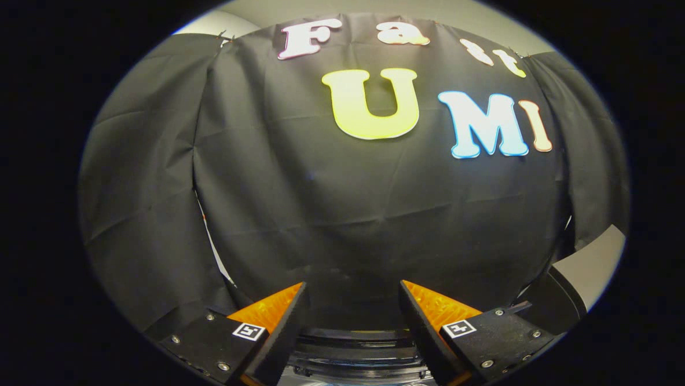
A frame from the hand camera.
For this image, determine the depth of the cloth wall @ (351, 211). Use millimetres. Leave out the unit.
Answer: 580
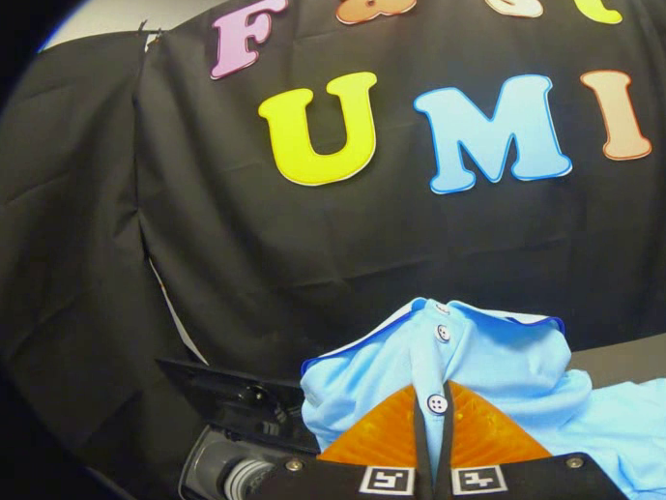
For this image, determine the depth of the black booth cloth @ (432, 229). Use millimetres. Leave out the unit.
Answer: 743
